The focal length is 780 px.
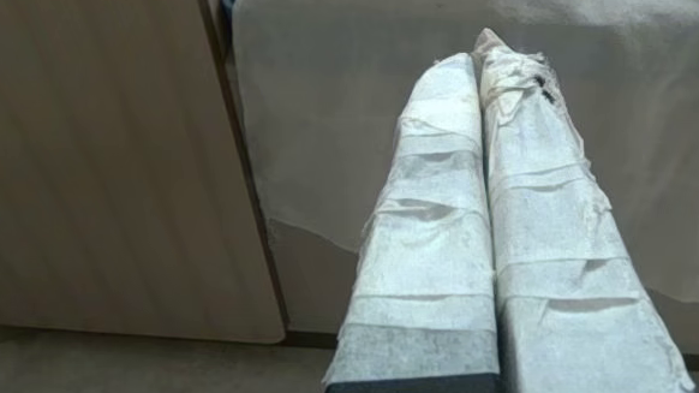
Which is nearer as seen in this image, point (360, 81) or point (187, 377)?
point (360, 81)

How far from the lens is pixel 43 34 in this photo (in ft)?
1.603

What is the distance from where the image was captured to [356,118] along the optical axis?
51.7cm

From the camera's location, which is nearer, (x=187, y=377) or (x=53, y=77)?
(x=53, y=77)

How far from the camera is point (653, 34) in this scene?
44.6cm

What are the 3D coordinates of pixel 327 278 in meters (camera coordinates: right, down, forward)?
(-0.020, 0.072, 0.695)

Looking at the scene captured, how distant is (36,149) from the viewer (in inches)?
22.92

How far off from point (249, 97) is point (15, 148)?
0.194m

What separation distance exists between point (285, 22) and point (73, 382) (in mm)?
511

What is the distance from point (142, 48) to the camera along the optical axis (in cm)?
48.7

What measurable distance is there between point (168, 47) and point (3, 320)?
0.456 metres

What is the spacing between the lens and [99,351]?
2.737 feet

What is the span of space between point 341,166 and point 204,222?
0.449ft

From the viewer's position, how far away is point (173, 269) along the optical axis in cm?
68.7

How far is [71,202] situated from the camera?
0.631 m

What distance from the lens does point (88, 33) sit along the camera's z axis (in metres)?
0.483

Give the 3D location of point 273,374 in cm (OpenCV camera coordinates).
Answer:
(-7.7, 17.7, 79.9)

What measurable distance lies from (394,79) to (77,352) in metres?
0.522

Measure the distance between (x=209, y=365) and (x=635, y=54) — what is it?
0.544 metres

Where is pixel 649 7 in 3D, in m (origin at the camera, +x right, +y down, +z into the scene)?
(0.183, -0.115, 0.447)
